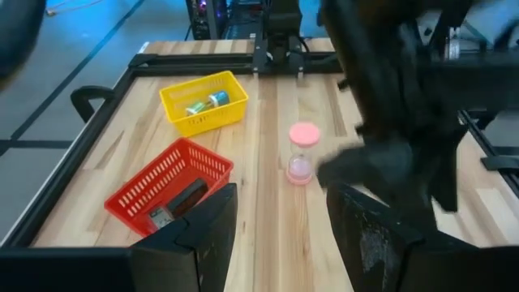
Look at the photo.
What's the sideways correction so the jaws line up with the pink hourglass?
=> 50 millimeters right
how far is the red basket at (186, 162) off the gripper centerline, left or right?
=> 138 millimeters left
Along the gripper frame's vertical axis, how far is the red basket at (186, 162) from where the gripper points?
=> 120 millimeters down
